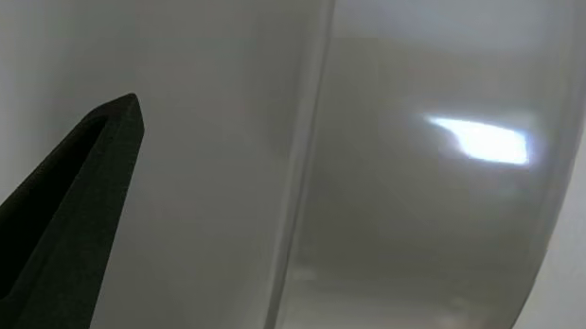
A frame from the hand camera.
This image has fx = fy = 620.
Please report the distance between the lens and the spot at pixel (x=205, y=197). 18.1 centimeters
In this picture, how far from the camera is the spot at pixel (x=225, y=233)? 18.1 centimeters
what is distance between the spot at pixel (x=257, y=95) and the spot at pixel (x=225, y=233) 4.2 centimeters
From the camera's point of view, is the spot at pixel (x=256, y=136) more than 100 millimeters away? yes
